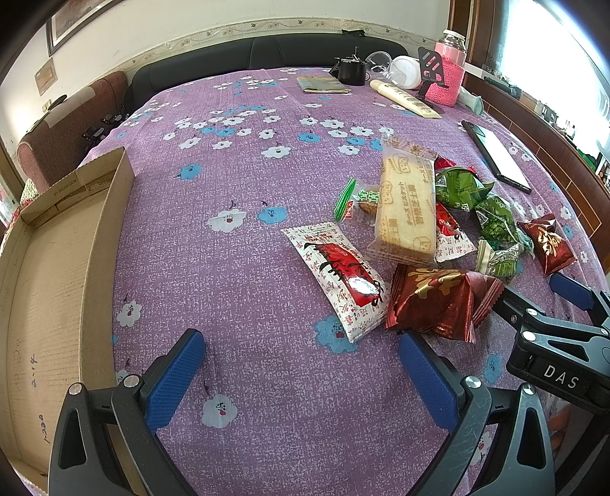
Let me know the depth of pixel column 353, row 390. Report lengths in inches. 3.8
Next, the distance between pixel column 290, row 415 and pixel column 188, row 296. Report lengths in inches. 3.4
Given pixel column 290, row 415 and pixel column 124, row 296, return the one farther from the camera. pixel column 124, row 296
